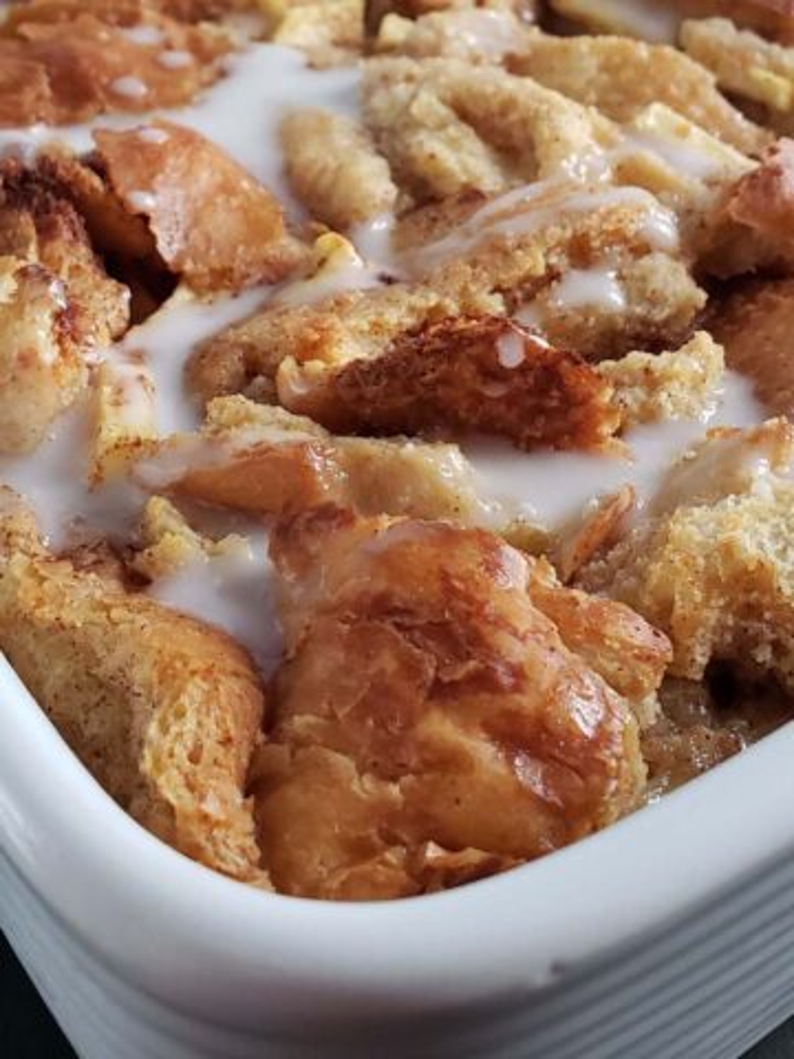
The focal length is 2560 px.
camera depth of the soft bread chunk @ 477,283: 36.0 centimeters
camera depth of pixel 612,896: 25.8 centimeters
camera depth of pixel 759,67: 41.5 centimeters
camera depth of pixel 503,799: 28.0 centimeters
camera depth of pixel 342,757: 28.6 centimeters
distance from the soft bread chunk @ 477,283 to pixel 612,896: 12.6 centimeters
